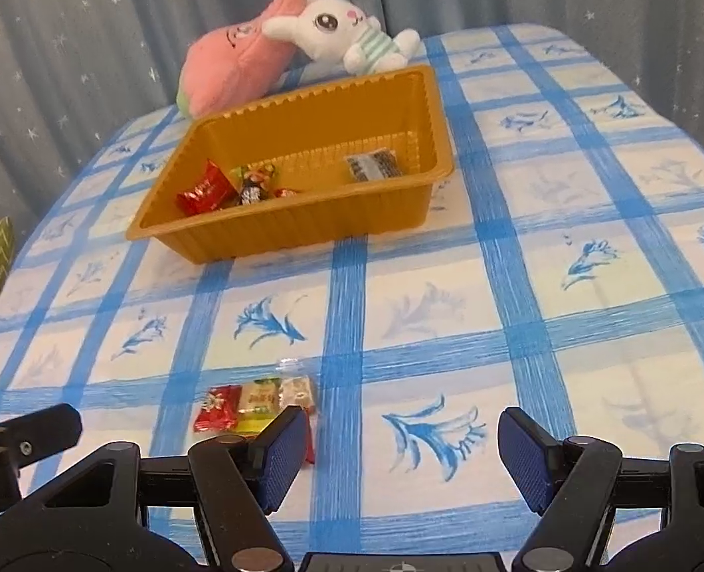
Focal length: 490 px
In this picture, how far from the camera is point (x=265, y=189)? 46.7 cm
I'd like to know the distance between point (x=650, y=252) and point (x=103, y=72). 98.5 cm
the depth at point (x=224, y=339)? 35.9 cm
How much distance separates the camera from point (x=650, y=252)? 30.6 cm
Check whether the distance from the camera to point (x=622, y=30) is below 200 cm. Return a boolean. True
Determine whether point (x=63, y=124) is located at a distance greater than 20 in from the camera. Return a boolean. True
